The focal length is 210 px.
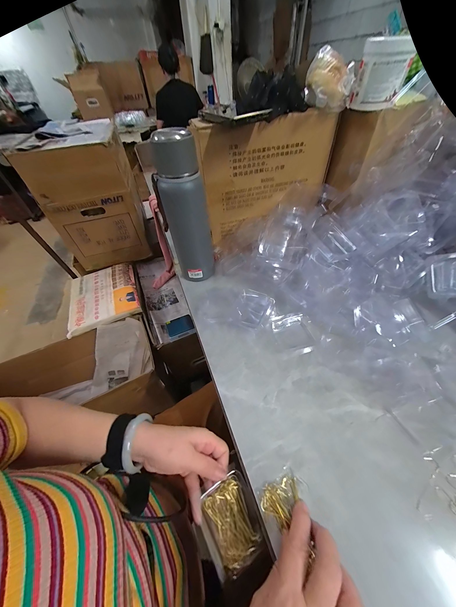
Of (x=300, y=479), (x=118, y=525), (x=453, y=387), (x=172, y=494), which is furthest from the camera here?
(x=172, y=494)

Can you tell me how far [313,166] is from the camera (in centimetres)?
45.5

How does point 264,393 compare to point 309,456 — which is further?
point 264,393

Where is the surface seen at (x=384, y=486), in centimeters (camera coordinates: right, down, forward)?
(18.4, 21.4, 24.2)

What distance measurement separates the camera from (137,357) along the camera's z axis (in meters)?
1.031

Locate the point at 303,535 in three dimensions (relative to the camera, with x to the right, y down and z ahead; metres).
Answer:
(0.073, 0.225, 0.200)

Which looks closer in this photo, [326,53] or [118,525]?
[118,525]

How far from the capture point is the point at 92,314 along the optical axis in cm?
82.9

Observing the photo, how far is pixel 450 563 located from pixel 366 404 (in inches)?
5.80

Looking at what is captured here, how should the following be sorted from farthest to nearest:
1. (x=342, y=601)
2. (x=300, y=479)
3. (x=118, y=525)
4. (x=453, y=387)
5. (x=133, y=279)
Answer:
(x=133, y=279)
(x=453, y=387)
(x=300, y=479)
(x=118, y=525)
(x=342, y=601)

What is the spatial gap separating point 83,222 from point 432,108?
3.580ft

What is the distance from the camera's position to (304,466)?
259 millimetres

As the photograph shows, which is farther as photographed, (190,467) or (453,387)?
(453,387)

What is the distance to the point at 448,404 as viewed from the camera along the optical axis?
0.954ft

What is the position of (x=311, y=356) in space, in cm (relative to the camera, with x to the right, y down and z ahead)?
(14.4, 9.1, 35.6)

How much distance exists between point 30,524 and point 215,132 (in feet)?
1.764

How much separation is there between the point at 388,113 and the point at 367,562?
0.629 m

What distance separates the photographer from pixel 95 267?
1.015 meters

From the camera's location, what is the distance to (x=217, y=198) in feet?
1.494

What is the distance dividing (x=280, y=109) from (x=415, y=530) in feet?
1.977

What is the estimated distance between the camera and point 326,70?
1.125 feet

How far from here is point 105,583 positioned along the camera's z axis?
166 mm

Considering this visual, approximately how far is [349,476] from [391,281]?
333mm
